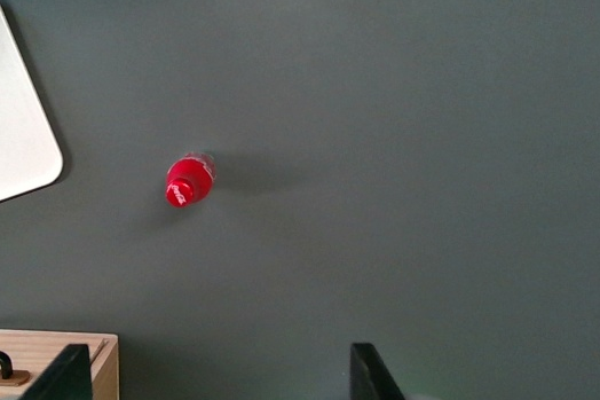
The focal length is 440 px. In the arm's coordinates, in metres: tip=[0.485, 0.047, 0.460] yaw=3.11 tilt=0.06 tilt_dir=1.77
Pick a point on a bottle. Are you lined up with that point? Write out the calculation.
Bottle: at (190, 177)
Spot straight below the gripper: (233, 177)
Offset right in the image ~ -0.044 m
Offset up in the image ~ 0.018 m
Image right, in the arm's axes = (cos(yaw), sin(yaw)) = (cos(3.11), sin(3.11)) = (-1.000, 0.032)
Image up, in the arm's axes = (-sin(yaw), cos(yaw)) = (-0.032, -1.000)
Move = offset right * image right + offset up * image up = -0.044 * (-1.000, 0.032) + 0.018 * (-0.032, -1.000) = (0.043, -0.019) m
Target = tip + move = (0.485, 0.047) + (0.043, -0.019) = (0.528, 0.028) m
Length of the move = sqrt(0.043**2 + (-0.019)**2) = 0.047 m
Lined up (within 0.02 m)? 0.047 >= 0.02, so no
